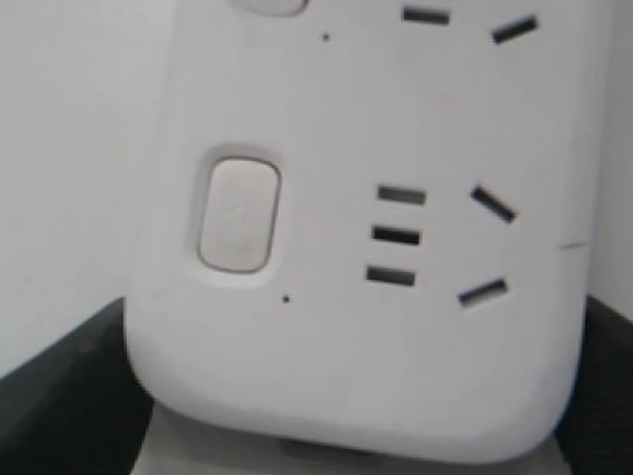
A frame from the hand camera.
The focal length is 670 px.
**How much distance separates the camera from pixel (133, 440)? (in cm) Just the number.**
11.5

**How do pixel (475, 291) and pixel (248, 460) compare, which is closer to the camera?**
pixel (475, 291)

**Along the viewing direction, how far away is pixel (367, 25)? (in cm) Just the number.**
10.2

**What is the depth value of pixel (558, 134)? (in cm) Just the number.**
9.8

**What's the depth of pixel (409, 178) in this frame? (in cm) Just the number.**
9.9

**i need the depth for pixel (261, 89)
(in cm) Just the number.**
10.2

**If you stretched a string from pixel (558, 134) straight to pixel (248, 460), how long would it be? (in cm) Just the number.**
8.0

